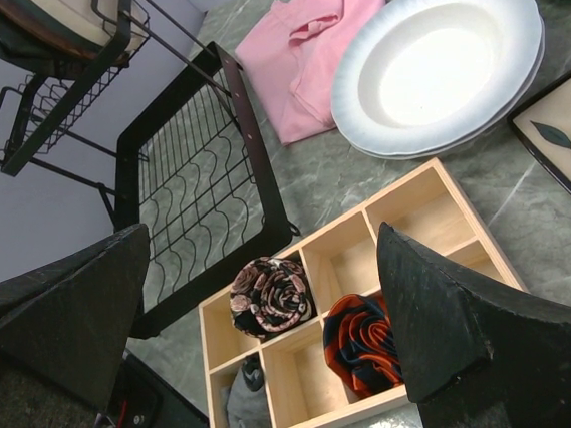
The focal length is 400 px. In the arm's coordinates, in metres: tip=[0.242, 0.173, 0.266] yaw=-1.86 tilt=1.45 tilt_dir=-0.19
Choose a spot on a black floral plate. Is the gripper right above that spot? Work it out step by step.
Black floral plate: at (549, 122)
Where the gripper would land: (466, 328)
Gap right in the picture ~ 0.101 m
Gap up in the picture ~ 0.155 m
Picture right, in the arm's axes = (cos(yaw), sin(yaw)) = (cos(-1.86), sin(-1.86)) = (-0.285, -0.958)
Picture up, in the arm's axes = (-sin(yaw), cos(yaw)) = (0.958, -0.285)
Move = gap right * picture right + gap up * picture up = 0.101 * (-0.285, -0.958) + 0.155 * (0.958, -0.285) = (0.120, -0.141) m
New position = tip + move = (0.242, 0.173) + (0.120, -0.141) = (0.362, 0.032) m
Length of the move = sqrt(0.120**2 + (-0.141)**2) = 0.185 m
Lined up (within 0.02 m)? 0.185 >= 0.02, so no
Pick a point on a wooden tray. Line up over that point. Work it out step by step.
Wooden tray: at (425, 204)
Where the gripper would land: (466, 328)
Gap right in the picture ~ -0.016 m
Gap up in the picture ~ 0.119 m
Picture right, in the arm's axes = (cos(yaw), sin(yaw)) = (cos(-1.86), sin(-1.86)) = (-0.285, -0.958)
Picture up, in the arm's axes = (-sin(yaw), cos(yaw)) = (0.958, -0.285)
Move = gap right * picture right + gap up * picture up = -0.016 * (-0.285, -0.958) + 0.119 * (0.958, -0.285) = (0.119, -0.019) m
New position = tip + move = (0.242, 0.173) + (0.119, -0.019) = (0.361, 0.154) m
Length of the move = sqrt(0.119**2 + (-0.019)**2) = 0.121 m
Lined up before moving (within 0.02 m)? 0.121 >= 0.02, so no
